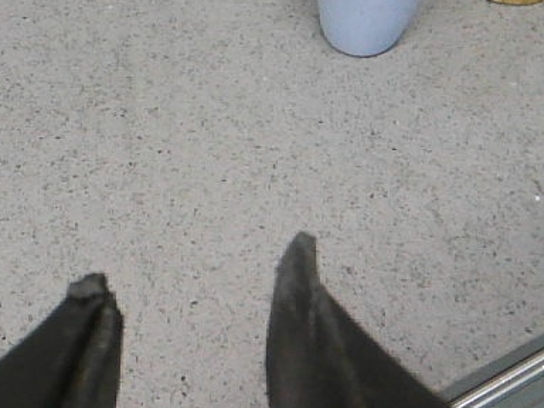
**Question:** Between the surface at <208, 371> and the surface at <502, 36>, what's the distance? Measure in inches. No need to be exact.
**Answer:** 12 inches

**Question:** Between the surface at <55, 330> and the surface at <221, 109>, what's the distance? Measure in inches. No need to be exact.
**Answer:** 15 inches

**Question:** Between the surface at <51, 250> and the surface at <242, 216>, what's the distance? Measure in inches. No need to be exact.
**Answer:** 5 inches

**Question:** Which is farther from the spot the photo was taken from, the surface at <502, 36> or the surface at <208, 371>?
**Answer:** the surface at <502, 36>

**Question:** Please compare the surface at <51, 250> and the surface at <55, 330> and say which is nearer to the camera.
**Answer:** the surface at <55, 330>

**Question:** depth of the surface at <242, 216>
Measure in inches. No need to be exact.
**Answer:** 16 inches

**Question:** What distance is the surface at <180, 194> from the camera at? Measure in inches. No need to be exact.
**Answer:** 17 inches

